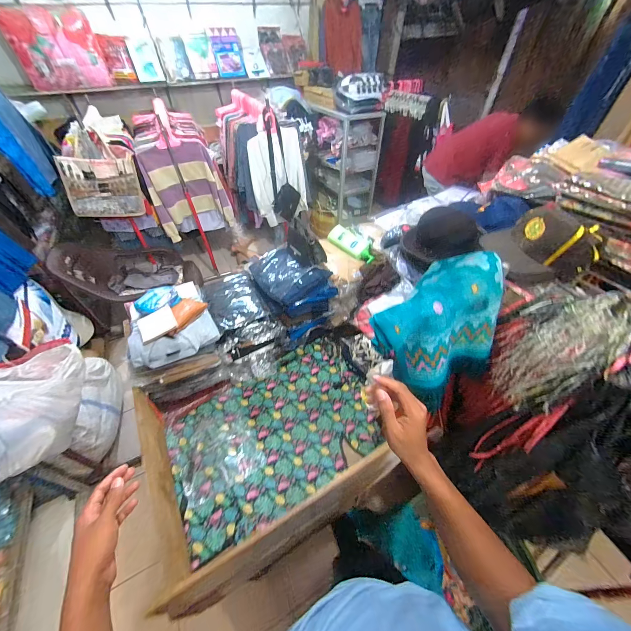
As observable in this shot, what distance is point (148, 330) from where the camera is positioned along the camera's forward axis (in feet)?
2.86

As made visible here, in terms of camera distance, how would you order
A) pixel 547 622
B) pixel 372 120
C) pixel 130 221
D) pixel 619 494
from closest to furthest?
pixel 547 622 → pixel 619 494 → pixel 130 221 → pixel 372 120

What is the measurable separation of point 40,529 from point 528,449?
176.0 centimetres

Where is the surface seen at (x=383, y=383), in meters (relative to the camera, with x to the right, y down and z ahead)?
(0.109, 0.108, 0.434)

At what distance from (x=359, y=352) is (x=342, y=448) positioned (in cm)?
32.6

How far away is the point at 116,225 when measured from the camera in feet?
6.02

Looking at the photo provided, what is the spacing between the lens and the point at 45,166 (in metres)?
1.96

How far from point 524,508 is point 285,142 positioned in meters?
2.35

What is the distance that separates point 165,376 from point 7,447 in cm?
48.8

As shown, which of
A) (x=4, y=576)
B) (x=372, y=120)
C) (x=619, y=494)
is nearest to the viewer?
(x=619, y=494)

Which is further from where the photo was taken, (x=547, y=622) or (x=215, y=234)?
(x=215, y=234)

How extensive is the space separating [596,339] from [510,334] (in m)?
0.15

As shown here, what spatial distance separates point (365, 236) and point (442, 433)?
0.79 m

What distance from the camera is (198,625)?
104.7 cm

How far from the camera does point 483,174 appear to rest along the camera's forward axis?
1.91 metres

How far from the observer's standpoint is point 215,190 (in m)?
1.99

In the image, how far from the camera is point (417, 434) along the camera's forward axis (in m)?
0.41

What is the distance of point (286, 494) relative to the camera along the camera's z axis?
0.81 m

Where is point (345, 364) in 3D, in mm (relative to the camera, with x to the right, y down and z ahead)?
(119, 189, 1060)

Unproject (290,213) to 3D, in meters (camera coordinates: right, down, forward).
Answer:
(-0.210, -0.865, 2.297)

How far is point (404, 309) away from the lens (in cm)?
59.0

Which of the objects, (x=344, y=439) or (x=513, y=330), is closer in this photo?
(x=513, y=330)

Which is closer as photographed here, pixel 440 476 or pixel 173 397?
pixel 440 476
